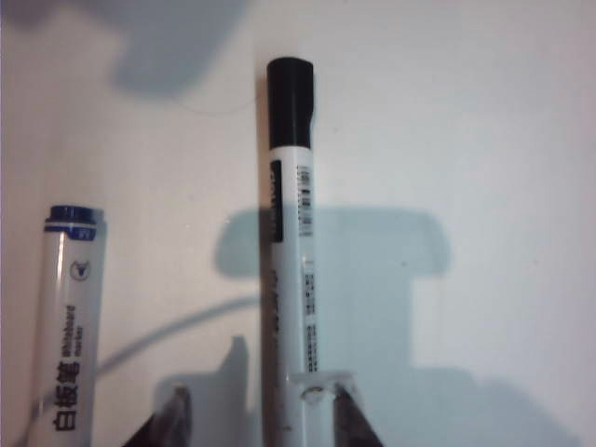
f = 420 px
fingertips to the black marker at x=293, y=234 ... 7 cm
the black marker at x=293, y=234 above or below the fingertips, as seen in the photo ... above
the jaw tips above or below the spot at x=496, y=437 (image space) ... above
